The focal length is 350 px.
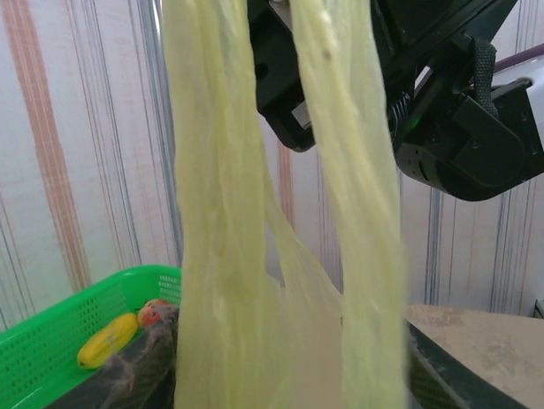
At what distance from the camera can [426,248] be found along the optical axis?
26.62 inches

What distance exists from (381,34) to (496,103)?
0.429ft

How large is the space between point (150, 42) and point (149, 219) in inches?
14.86

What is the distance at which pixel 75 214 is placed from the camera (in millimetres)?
586

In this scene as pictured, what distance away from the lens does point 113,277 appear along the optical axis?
0.630 metres

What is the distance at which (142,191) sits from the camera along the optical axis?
0.732 m

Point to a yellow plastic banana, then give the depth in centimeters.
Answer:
(107,340), 53.5 centimeters

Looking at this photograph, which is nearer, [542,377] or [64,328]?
[542,377]

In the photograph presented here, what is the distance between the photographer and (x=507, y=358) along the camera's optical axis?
49.5 centimetres

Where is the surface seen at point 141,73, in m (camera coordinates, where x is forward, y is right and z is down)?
(0.712, -0.272, -0.273)

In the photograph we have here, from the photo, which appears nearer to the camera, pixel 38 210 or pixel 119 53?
pixel 38 210

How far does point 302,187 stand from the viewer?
737 millimetres

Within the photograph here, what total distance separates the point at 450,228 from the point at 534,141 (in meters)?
0.490

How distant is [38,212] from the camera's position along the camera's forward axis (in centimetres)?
52.6

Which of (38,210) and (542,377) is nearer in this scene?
(542,377)

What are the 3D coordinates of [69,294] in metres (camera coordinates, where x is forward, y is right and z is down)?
(0.576, -0.341, 0.151)

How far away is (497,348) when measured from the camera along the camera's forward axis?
517 millimetres

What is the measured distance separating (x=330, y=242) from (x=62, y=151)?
0.533 metres
